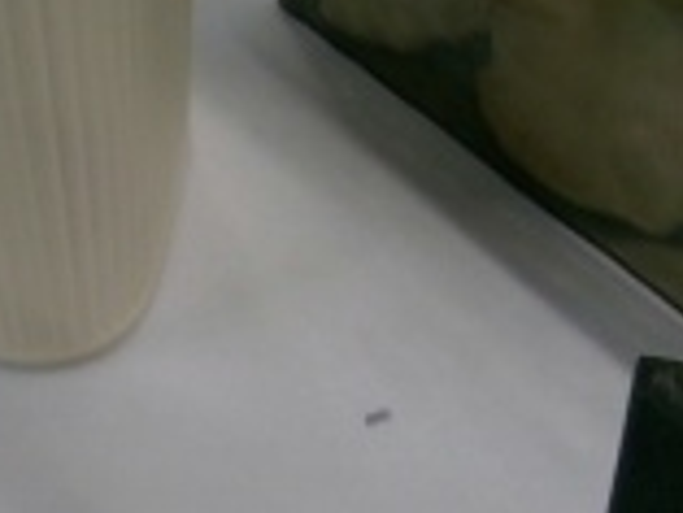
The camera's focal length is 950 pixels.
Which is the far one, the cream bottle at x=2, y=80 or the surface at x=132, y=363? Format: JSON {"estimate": "surface at x=132, y=363"}
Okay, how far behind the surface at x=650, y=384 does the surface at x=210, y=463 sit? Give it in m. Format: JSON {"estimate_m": 0.104}
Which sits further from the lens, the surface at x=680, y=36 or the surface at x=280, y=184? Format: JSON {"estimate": "surface at x=280, y=184"}
